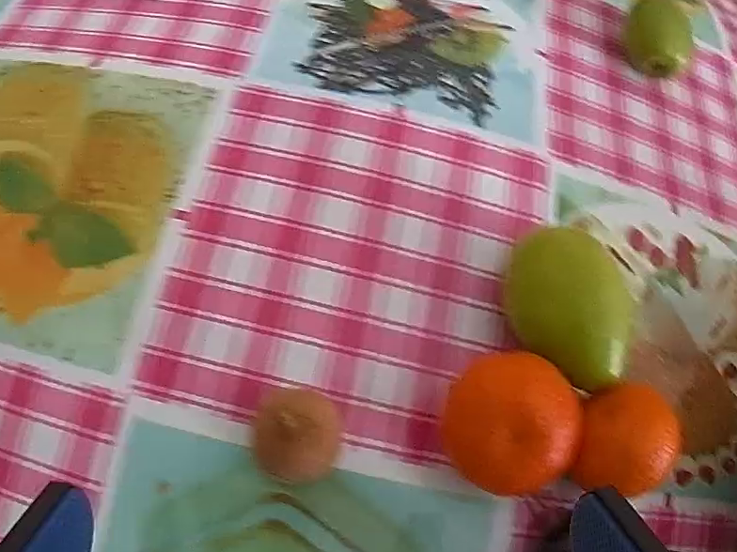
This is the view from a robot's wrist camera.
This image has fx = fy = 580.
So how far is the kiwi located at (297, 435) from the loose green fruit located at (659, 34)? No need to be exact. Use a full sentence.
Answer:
In the real scene, the kiwi and the loose green fruit are separated by 23 centimetres, point to point.
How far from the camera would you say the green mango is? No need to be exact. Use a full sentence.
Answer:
Looking through the camera, the green mango is about 15 centimetres away.
